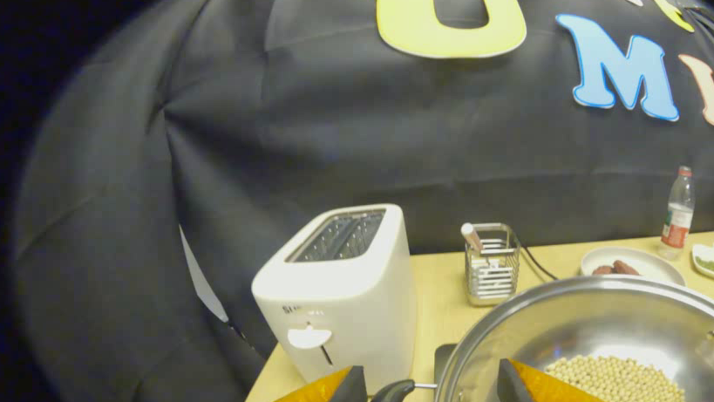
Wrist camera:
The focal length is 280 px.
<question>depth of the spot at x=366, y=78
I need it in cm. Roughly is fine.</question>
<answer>50</answer>
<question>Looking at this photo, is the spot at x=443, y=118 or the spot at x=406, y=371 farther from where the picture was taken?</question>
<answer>spot at x=443, y=118</answer>
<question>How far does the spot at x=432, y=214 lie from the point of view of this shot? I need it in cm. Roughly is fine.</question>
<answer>53</answer>
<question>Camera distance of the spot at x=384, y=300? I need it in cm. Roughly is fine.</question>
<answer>20</answer>
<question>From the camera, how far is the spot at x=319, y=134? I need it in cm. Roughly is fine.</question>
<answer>53</answer>
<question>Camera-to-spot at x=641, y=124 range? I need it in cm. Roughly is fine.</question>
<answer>38</answer>
